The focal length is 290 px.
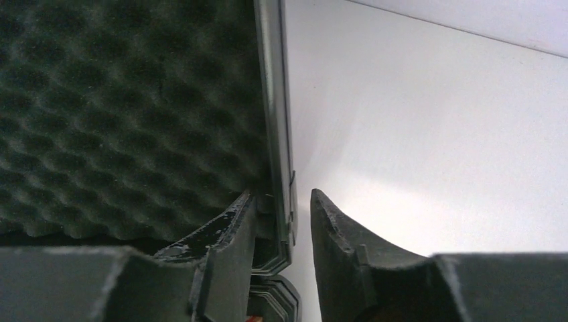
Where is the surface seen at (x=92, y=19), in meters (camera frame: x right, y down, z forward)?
(-0.085, -0.062, 0.126)

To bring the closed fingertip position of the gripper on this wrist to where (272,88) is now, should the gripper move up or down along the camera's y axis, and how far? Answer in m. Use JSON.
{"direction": "up", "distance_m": 0.046}

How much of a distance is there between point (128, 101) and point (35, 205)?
10.6 centimetres

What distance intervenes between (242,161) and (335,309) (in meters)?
0.087

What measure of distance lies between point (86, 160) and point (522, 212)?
283mm

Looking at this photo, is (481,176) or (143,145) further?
(481,176)

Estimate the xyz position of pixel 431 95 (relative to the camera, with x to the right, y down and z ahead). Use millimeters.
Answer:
(111, -50, 221)

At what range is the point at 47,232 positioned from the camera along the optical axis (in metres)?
0.185

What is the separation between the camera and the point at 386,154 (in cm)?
21.7

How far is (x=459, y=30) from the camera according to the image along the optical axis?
0.746 ft

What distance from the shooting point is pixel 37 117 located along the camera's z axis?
15.9cm

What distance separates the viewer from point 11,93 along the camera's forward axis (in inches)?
6.13

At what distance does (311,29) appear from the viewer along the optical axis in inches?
9.61

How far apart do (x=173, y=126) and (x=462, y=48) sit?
0.222m

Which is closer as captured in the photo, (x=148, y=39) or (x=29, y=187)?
(x=148, y=39)

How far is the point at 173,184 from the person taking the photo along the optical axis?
0.159 m

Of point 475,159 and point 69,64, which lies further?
point 475,159

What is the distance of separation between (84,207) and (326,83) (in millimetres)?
191

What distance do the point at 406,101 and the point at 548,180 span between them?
110mm

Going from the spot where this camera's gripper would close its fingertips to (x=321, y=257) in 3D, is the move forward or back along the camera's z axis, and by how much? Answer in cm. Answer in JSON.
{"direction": "back", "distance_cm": 4.9}

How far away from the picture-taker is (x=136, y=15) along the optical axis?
0.122m

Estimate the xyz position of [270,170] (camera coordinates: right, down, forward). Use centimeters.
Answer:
(-0.7, 0.4, 13.9)

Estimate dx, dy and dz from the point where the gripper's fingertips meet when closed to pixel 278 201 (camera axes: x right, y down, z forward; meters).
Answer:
(-0.002, 0.002, -0.012)

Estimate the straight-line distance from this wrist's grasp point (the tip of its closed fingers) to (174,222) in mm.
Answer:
70

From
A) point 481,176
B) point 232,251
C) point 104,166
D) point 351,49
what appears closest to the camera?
point 232,251

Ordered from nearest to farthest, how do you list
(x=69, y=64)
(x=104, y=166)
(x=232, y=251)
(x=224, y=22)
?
1. (x=232, y=251)
2. (x=224, y=22)
3. (x=69, y=64)
4. (x=104, y=166)

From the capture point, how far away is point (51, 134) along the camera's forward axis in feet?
0.529
